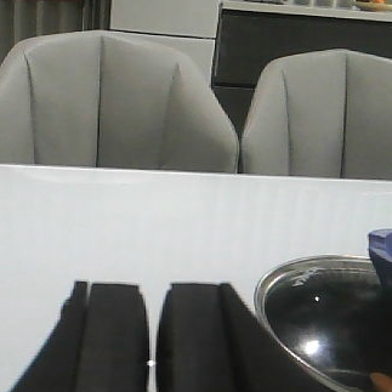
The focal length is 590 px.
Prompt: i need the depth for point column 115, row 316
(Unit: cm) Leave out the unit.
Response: 10.1

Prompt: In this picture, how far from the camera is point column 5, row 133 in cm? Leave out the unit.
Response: 102.3

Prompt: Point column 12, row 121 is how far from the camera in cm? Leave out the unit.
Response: 103.7

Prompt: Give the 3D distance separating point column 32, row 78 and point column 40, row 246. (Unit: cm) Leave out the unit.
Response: 55.5

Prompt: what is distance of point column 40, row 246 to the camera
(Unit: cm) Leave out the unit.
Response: 61.2

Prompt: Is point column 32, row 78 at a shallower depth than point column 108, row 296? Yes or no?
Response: No

